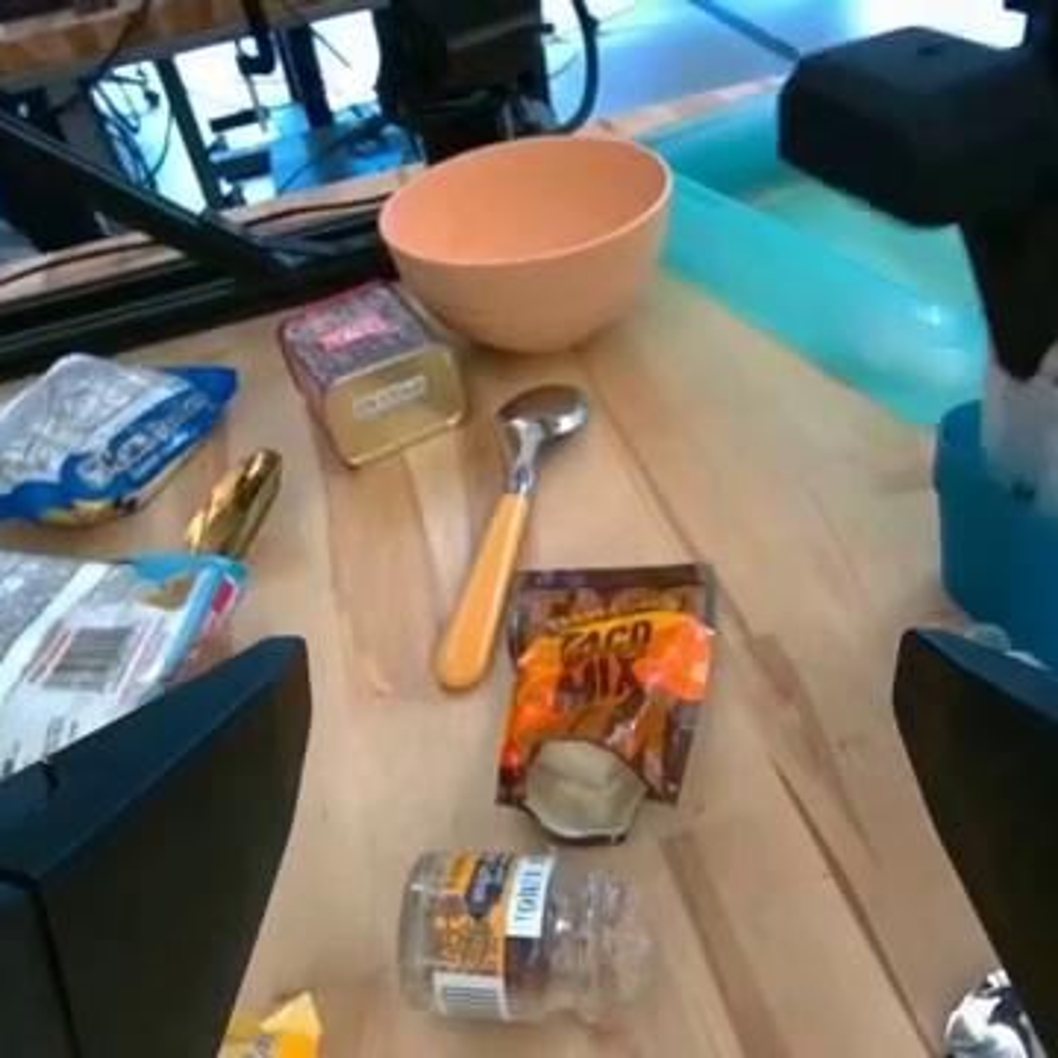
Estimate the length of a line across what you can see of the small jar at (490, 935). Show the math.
Physical size ≈ 6.5 cm
Endpoints: (399, 930), (652, 946)
Size in the image = √((652 - 399)² + (946 - 930)²) = 254 px
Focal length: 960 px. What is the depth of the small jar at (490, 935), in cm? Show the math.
Distance from the camera = focal length · physical size / size in the image = 960 · 6.5 / 254 = 24.6 cm
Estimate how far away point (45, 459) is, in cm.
42.3
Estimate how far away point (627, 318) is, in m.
0.521
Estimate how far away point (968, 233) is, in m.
0.264
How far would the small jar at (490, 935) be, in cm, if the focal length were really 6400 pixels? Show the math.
Distance from the camera = focal length · physical size / size in the image = 6400 · 6.5 / 254 = 163.8 cm
